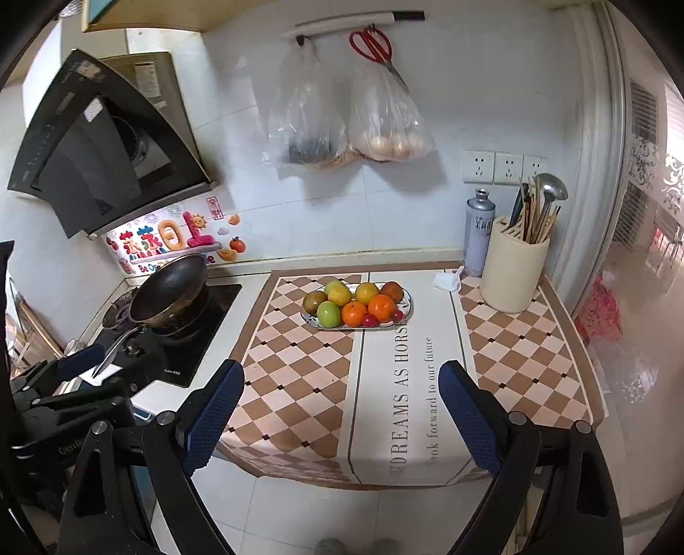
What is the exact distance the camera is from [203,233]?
2.656 feet

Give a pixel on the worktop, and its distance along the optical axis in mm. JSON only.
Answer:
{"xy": [526, 354], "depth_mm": 465}

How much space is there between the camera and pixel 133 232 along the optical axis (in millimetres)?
830

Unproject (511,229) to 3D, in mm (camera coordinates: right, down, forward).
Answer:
(385, -137, 492)

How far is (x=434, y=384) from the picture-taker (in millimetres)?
475

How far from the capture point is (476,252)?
638 millimetres

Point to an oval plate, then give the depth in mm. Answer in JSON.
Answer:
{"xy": [407, 308], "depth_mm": 615}

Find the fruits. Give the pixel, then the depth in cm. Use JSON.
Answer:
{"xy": [357, 305], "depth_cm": 60.1}

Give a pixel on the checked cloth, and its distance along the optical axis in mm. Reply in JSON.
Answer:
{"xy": [294, 376], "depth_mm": 549}

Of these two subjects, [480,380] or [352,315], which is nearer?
[480,380]

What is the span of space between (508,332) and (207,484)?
57.95 inches

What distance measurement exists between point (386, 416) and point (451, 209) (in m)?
0.547

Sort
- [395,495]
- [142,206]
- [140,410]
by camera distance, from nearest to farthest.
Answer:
[140,410]
[142,206]
[395,495]

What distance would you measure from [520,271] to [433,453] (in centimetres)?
41.4

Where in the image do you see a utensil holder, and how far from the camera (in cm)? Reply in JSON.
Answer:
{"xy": [511, 278], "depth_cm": 50.5}

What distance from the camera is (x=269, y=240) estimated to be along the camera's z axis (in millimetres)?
802

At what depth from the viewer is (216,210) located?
2.440ft

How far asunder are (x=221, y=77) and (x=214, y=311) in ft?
2.253

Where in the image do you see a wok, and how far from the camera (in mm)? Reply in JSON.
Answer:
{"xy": [168, 288], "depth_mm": 763}

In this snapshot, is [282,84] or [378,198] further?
[378,198]

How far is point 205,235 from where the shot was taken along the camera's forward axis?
814mm

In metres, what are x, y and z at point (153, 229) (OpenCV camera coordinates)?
(-0.721, -0.234, 0.814)

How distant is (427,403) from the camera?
448mm
